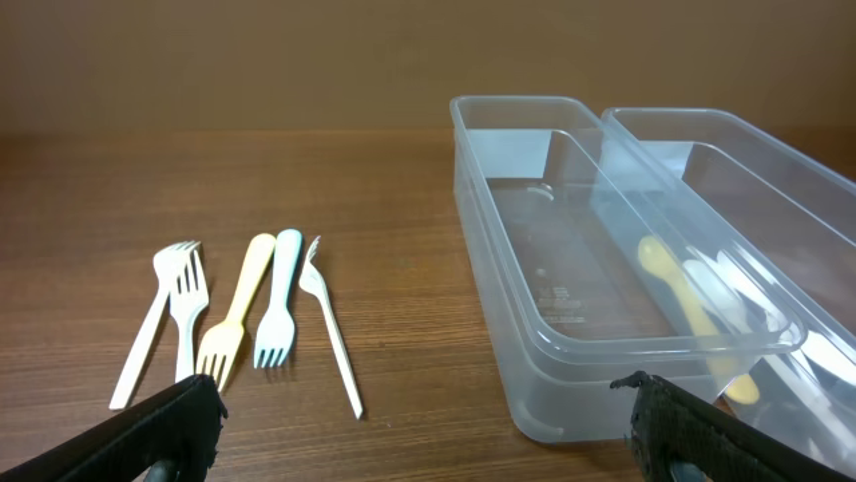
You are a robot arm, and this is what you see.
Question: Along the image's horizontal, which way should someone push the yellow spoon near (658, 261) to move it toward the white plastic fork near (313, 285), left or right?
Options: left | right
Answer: left

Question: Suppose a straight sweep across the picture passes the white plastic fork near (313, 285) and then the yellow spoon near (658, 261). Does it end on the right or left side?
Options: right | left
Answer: right

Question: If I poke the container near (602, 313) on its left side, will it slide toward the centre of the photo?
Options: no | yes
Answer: no

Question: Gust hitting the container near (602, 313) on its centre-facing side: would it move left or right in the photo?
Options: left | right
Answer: right

